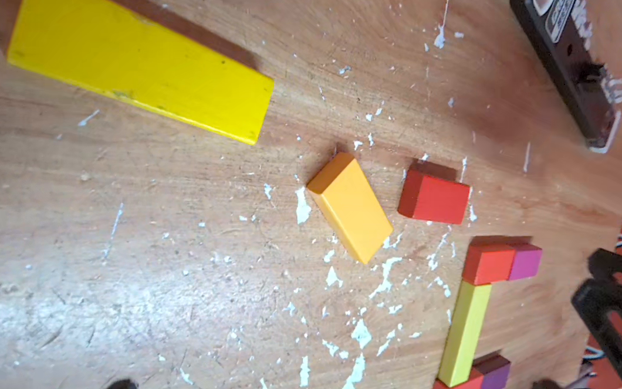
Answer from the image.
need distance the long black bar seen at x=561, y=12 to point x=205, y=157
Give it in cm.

Roughly 30.9 cm

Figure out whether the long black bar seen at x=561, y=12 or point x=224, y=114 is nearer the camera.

Point x=224, y=114

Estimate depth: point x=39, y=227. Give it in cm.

Roughly 15.2 cm

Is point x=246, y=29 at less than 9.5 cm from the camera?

Nope

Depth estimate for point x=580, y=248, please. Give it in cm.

Roughly 50.8 cm

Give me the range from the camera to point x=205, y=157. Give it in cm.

Roughly 18.2 cm

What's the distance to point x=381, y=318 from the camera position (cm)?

Roughly 28.8 cm

